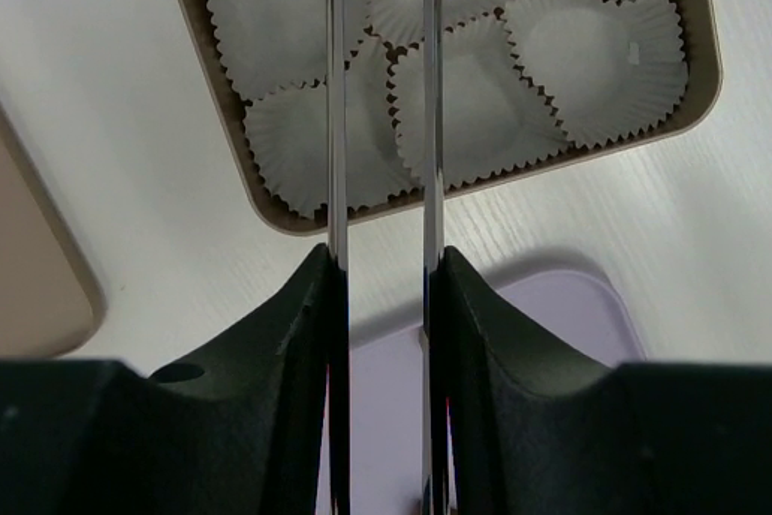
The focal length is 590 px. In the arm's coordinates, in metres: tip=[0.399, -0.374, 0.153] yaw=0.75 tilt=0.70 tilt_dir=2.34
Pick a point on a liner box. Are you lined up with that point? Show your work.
Liner box: pixel (518, 169)
Where the gripper would land if it went straight down: (393, 193)
Gap right in the image ≈ 0.051 m
Gap up in the image ≈ 0.010 m
Image right, in the arm's axes = (cos(yaw), sin(yaw)) = (cos(0.75), sin(0.75)) = (0.732, 0.682)
Image up, in the arm's axes = (-sin(yaw), cos(yaw)) = (-0.682, 0.732)
Move = gap right * image right + gap up * image up = 0.051 * (0.732, 0.682) + 0.010 * (-0.682, 0.732) = (0.031, 0.042) m
New position = tip + move = (0.399, -0.374) + (0.031, 0.042) = (0.430, -0.332) m
Length of the move = sqrt(0.031^2 + 0.042^2) = 0.052 m
Lined up (within 0.02 m)? 0.052 >= 0.02, so no
